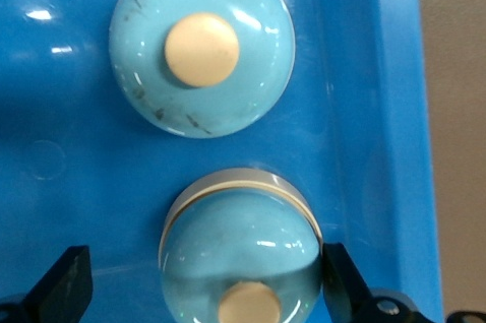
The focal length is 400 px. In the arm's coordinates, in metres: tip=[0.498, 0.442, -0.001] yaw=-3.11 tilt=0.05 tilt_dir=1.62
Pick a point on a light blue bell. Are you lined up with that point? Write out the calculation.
Light blue bell: pixel (240, 274)
Going straight down, the gripper lands at: (206, 251)
Error right in the picture ≈ 0.013 m
Error up in the picture ≈ 0.014 m (measured in the arm's xy plane; from this camera angle, the point appears below the landing spot)
Picture right, in the arm's axes = (cos(yaw), sin(yaw)) = (cos(-3.11), sin(-3.11)) = (-1.000, -0.032)
Picture up, in the arm's axes = (-sin(yaw), cos(yaw)) = (0.032, -1.000)
Move = error right * picture right + error up * picture up = 0.013 * (-1.000, -0.032) + 0.014 * (0.032, -1.000) = (-0.013, -0.014) m
New position = tip + move = (0.498, 0.442) + (-0.013, -0.014) = (0.485, 0.428) m
Distance to move = sqrt((-0.013)^2 + (-0.014)^2) = 0.019 m
Lined up (within 0.02 m)? 0.019 < 0.02, so yes
